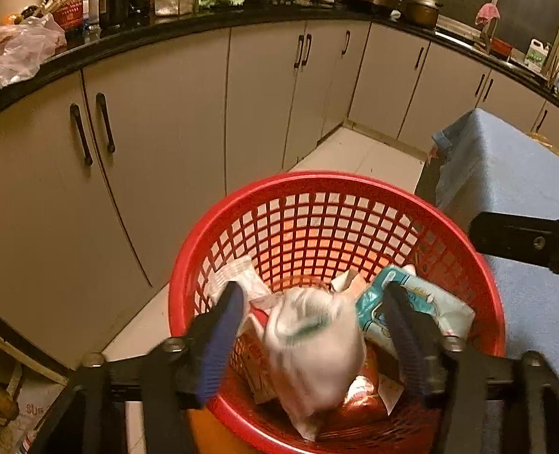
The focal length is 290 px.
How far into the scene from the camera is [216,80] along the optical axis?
654mm

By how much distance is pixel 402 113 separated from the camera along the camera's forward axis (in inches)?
59.24

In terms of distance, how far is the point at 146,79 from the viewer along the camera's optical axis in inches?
18.89

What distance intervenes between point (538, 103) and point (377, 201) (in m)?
1.599

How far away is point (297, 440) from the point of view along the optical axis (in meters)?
0.119

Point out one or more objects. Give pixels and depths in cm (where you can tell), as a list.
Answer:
- red mesh basket (335, 179)
- white knit cloth (317, 351): 12.3 cm
- teal cartoon packet (439, 309): 16.2 cm

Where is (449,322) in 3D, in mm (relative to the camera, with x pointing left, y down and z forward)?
(-106, 63, 155)

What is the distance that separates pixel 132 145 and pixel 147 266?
14.65 inches

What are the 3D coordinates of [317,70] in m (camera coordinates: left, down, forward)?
(-0.145, -0.655, 1.077)

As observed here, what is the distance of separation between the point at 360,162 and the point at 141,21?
4.362ft

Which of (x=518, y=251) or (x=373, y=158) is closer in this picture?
(x=518, y=251)

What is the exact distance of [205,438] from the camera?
0.220m

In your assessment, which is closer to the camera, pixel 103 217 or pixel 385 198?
pixel 385 198

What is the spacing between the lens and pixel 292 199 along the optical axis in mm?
226

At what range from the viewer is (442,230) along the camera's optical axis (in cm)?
19.6

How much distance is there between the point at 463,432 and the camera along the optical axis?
3.9 cm

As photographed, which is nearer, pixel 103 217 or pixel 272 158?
pixel 103 217

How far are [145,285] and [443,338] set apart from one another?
871mm
